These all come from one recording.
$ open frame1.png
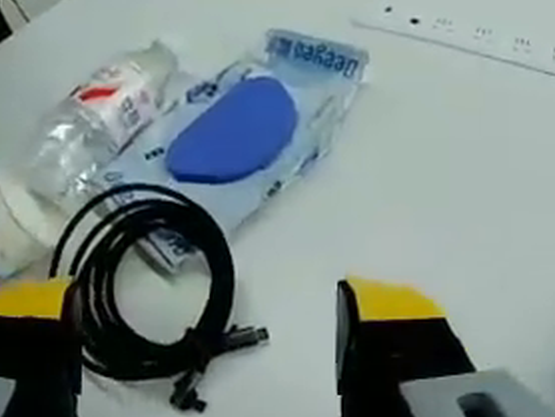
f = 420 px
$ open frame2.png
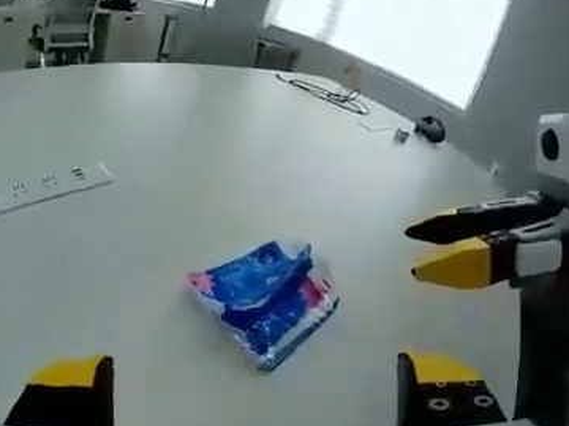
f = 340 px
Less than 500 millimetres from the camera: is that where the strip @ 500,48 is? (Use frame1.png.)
Yes
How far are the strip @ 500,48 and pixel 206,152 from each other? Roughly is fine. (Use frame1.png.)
Approximately 278 millimetres
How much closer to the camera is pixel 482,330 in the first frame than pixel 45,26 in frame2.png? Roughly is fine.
1807 millimetres
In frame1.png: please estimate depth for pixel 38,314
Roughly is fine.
Approximately 83 millimetres
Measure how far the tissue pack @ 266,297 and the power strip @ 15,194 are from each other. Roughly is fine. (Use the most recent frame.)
Approximately 308 millimetres
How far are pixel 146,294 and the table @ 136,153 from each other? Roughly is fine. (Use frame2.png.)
Approximately 262 millimetres
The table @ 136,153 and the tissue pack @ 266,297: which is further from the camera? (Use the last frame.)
The table
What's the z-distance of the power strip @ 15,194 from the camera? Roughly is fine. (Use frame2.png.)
Approximately 291 millimetres
